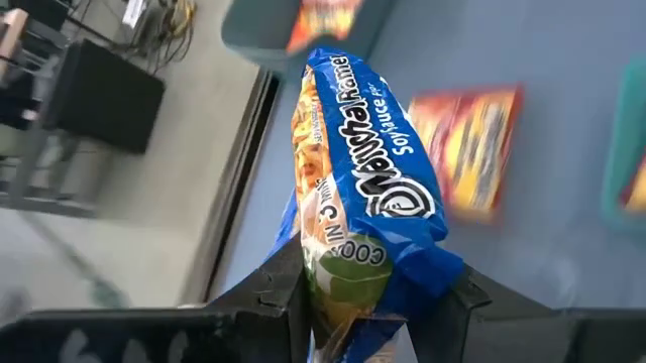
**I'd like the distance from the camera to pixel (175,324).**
0.035 meters

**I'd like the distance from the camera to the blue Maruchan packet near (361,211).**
0.069 meters

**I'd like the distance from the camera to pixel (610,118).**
0.287 meters

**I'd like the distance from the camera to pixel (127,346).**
0.036 meters

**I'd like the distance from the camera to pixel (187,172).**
2.069 meters

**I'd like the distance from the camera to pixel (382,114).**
0.092 meters

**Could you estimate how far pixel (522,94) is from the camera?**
0.321 meters

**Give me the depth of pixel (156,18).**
2.816 meters

